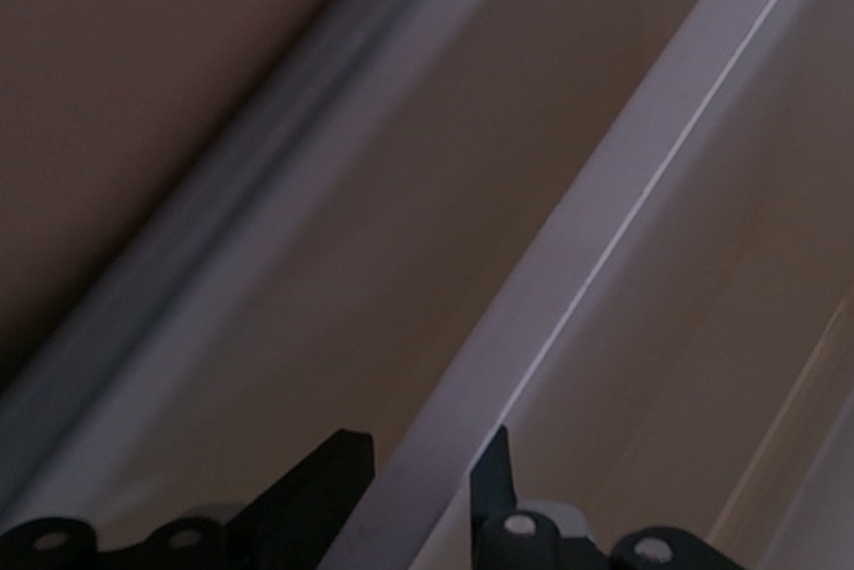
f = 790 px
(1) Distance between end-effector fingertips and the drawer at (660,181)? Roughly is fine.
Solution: 3 inches
